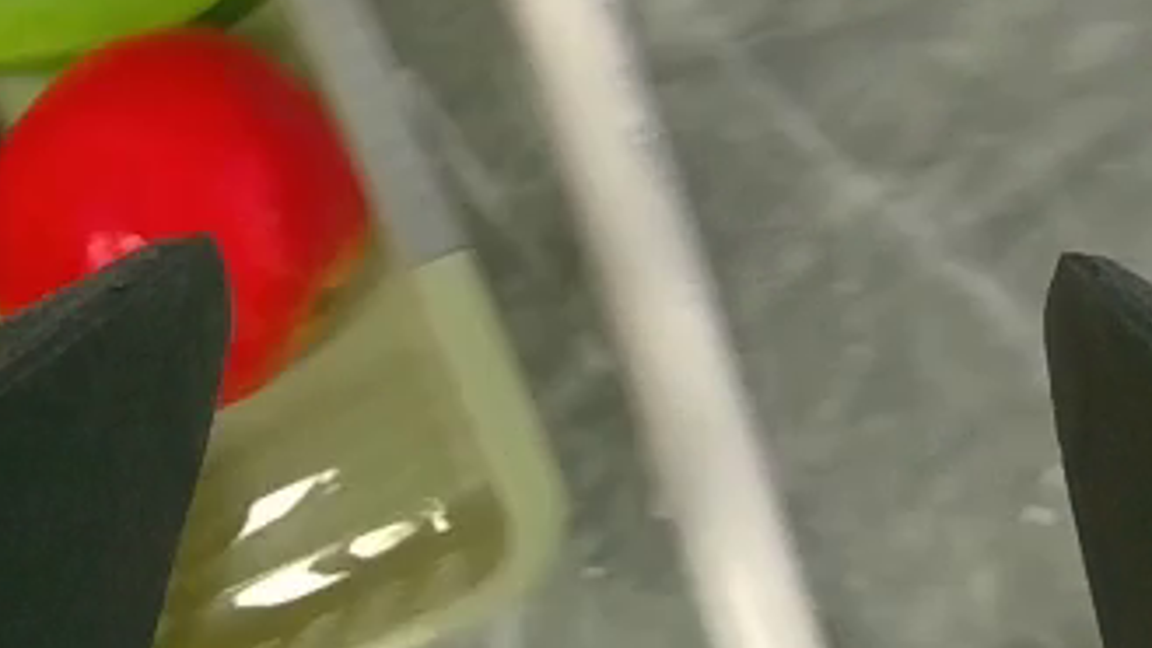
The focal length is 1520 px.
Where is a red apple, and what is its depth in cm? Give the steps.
Position in the image: (169, 145)
Opposite edges: (10, 130), (347, 269)
Size in the image = sqrt((347 - 10)**2 + (269 - 130)**2) = 365 px
Physical size ~ 7.2 cm
Depth = focal length * physical size / size in the image = 1520 * 7.2 / 365 = 30.0 cm
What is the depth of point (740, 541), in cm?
34.1
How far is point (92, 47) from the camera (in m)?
0.315
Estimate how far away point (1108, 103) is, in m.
0.397
